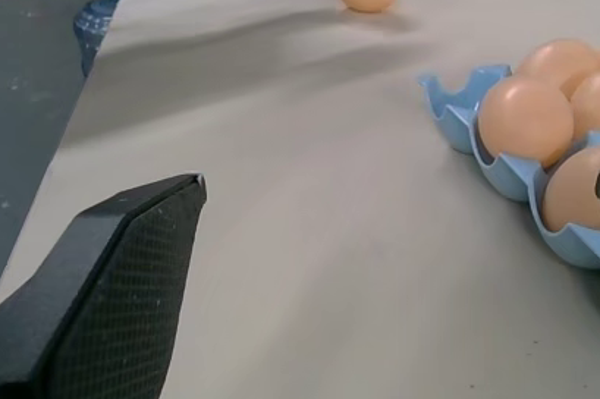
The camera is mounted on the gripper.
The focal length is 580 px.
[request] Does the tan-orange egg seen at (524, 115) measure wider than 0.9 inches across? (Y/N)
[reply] Y
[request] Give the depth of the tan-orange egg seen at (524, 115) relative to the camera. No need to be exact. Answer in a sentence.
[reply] The depth of the tan-orange egg seen at (524, 115) is 10 inches.
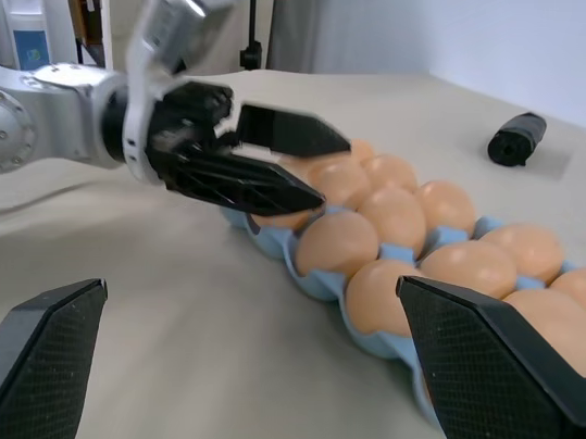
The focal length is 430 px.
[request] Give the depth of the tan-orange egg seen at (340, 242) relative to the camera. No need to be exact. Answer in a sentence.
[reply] The depth of the tan-orange egg seen at (340, 242) is 9 inches.
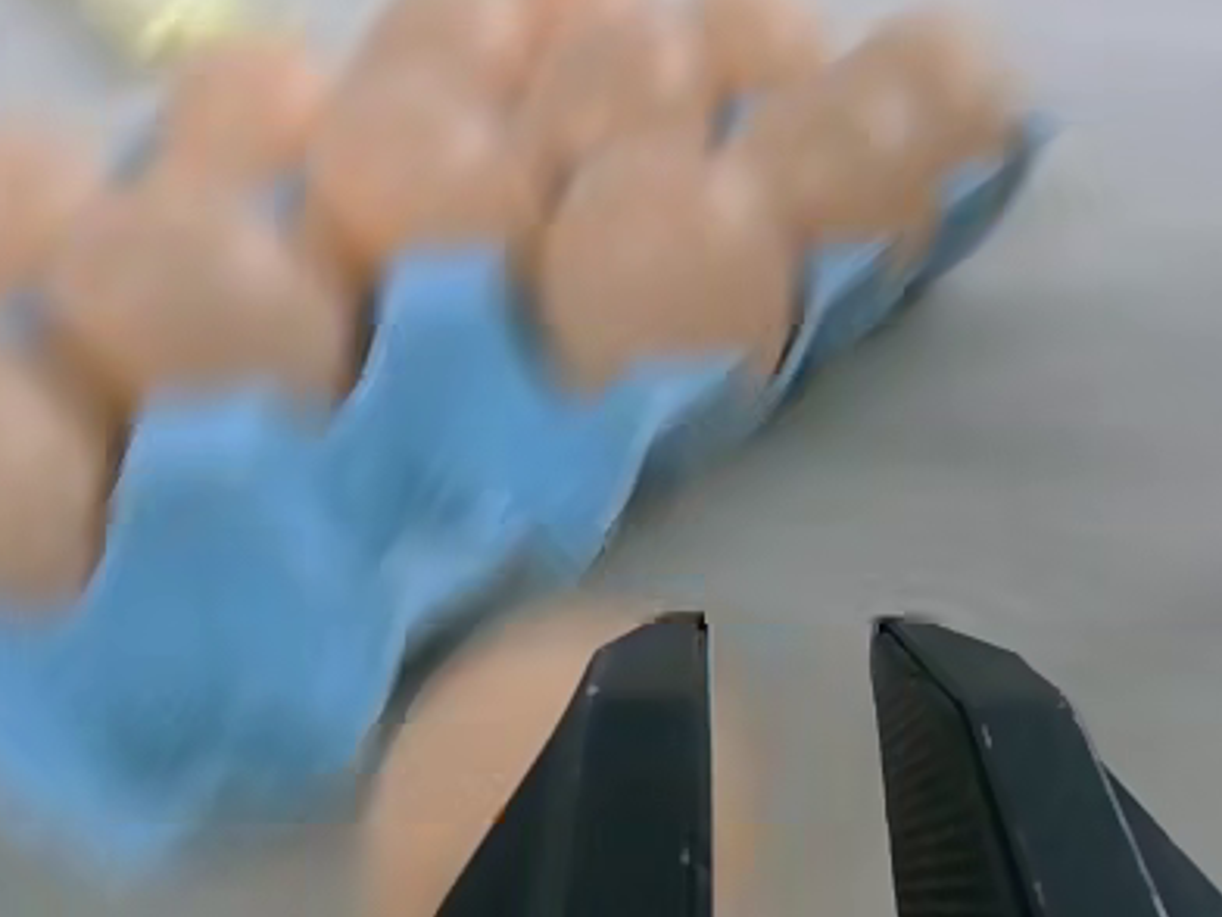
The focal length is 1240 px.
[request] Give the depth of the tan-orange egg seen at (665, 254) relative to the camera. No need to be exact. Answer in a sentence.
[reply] The depth of the tan-orange egg seen at (665, 254) is 7 inches.
